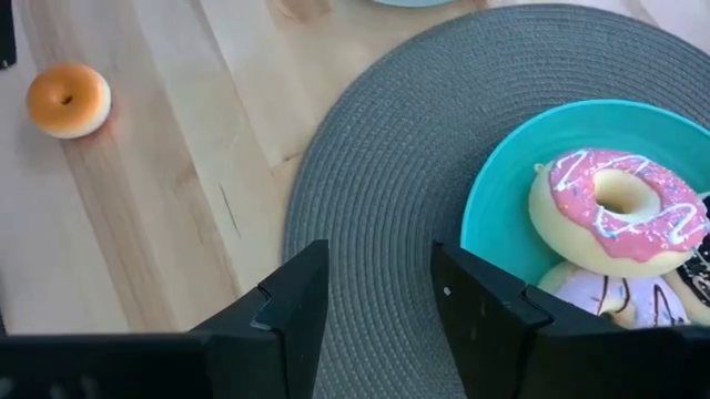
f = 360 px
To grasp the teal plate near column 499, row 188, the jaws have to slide right.
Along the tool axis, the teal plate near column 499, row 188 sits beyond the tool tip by 118 mm.
